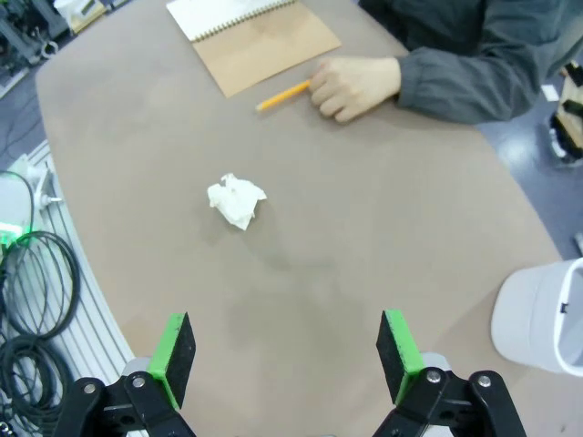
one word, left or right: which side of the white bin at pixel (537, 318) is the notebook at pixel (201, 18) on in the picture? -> left
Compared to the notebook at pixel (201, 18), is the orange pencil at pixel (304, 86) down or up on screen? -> down
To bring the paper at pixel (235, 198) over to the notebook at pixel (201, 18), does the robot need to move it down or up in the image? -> up
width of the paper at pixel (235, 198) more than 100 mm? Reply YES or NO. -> NO
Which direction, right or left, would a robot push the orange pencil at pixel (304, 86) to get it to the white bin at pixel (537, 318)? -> right
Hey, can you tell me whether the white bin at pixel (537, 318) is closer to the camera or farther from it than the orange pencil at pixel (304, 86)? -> closer
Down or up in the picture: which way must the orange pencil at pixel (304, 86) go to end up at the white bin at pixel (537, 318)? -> down
